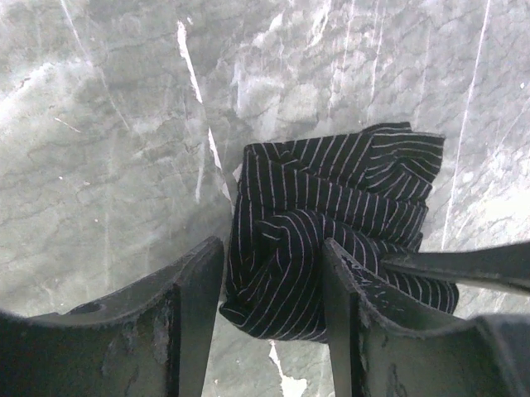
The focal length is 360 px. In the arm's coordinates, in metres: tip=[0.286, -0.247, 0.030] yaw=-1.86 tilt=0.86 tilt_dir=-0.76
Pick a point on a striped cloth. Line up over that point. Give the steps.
Striped cloth: at (340, 186)
Where the gripper would land: (262, 238)
Offset right in the image ≈ 0.037 m
Offset up in the image ≈ 0.022 m
Image right, in the arm's axes = (cos(yaw), sin(yaw)) = (cos(-1.86), sin(-1.86)) = (-0.285, -0.958)
Image up, in the arm's axes = (-sin(yaw), cos(yaw)) = (0.958, -0.285)
Move = offset right * image right + offset up * image up = 0.037 * (-0.285, -0.958) + 0.022 * (0.958, -0.285) = (0.011, -0.042) m
New position = tip + move = (0.286, -0.247) + (0.011, -0.042) = (0.297, -0.289) m
Length of the move = sqrt(0.011^2 + (-0.042)^2) = 0.043 m
Lined up to begin with (within 0.02 m)? 0.043 >= 0.02, so no
